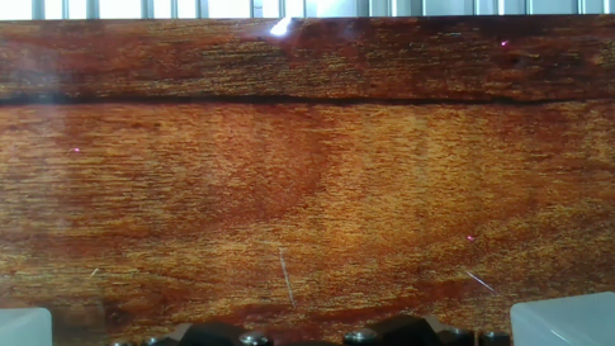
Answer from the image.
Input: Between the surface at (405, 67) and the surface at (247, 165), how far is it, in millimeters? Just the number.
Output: 138
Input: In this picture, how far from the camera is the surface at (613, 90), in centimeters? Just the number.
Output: 42.4
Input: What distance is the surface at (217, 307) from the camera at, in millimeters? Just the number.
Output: 426
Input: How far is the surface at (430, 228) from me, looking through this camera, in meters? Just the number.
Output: 0.425
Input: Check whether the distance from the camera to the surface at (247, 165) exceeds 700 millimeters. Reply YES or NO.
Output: NO
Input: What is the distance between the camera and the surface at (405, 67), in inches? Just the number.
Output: 16.7
